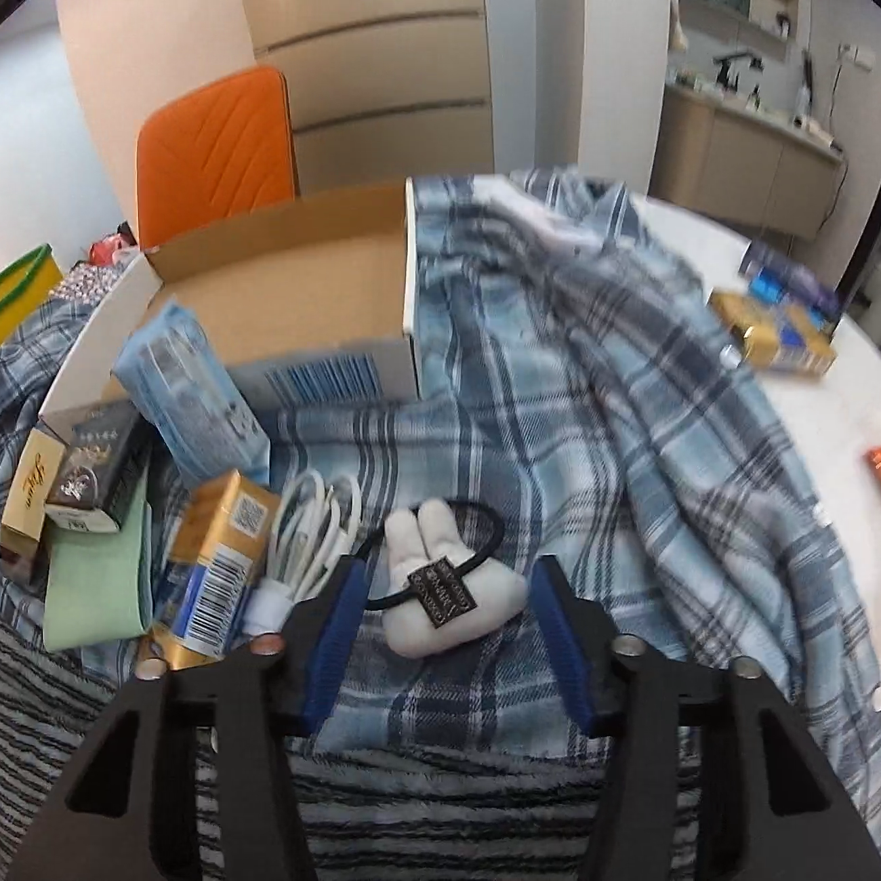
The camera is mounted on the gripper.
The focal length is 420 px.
Prompt: How wide do my fingers need to spread to hold the black tag at 438,588? Give it in cm. Just the number.
Response: 1.4

Prompt: distance the black tag at 438,588 and the box at 299,292
Give it in cm. Just the number.
Response: 22.1

